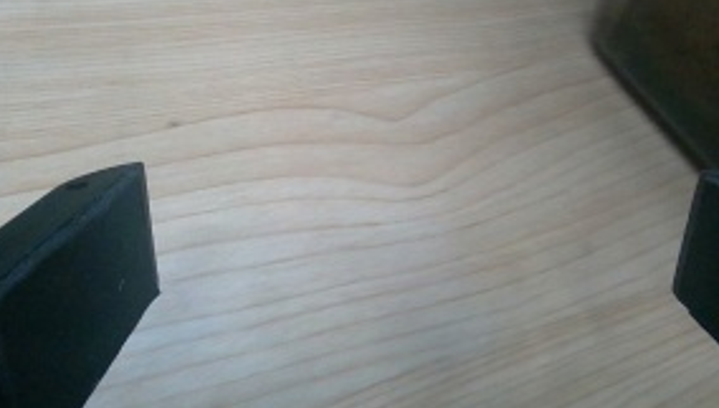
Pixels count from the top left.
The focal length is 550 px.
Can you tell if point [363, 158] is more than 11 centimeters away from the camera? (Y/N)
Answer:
Y
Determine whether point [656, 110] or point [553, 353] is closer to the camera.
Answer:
point [553, 353]
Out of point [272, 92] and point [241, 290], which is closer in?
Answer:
point [241, 290]
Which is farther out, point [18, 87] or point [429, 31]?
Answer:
point [429, 31]
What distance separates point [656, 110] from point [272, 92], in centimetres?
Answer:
12.8
